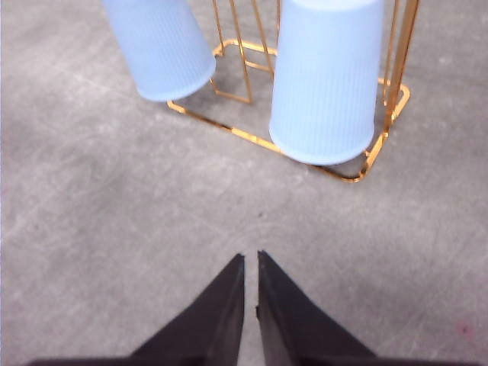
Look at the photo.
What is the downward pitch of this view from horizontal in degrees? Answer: 54°
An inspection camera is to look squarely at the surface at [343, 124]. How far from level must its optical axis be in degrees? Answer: 10°
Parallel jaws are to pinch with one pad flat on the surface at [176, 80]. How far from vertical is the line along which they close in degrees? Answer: 79°
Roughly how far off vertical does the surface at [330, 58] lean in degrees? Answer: 10°
